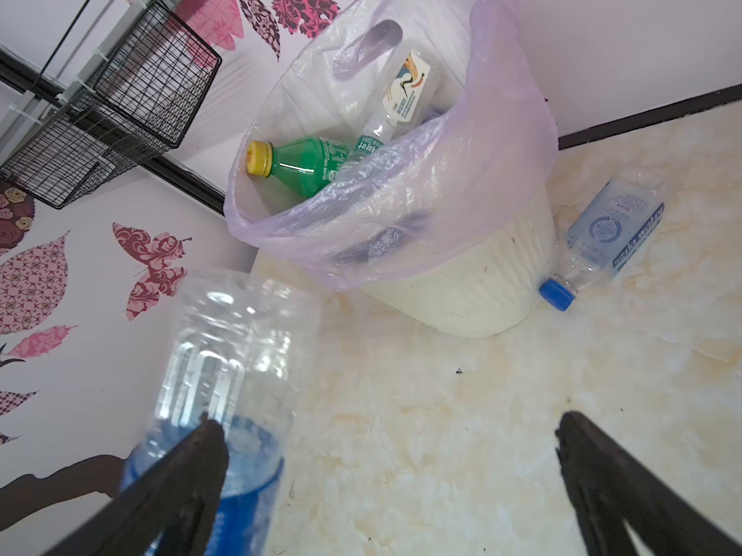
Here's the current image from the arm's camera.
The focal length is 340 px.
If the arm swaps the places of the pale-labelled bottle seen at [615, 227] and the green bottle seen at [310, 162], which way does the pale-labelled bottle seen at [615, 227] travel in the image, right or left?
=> left
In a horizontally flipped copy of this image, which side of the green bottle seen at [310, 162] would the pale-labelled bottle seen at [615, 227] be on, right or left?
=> left
